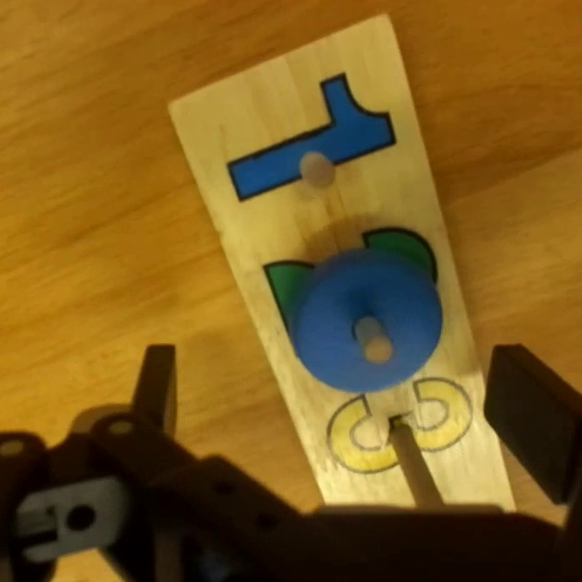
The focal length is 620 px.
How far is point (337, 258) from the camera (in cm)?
16.3
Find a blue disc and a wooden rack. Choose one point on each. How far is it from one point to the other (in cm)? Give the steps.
Blue disc: pixel (330, 320), depth ≈ 16.2 cm
Wooden rack: pixel (276, 96), depth ≈ 15.4 cm
Difference across the image ≈ 5.8 cm
Depth difference = 16.2 − 15.4 = 0.8 cm
Total distance = √(difference across the image² + depth difference²) = √(5.8² + 0.8²) = 5.9 cm
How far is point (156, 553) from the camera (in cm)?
9.7
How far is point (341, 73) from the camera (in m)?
0.152
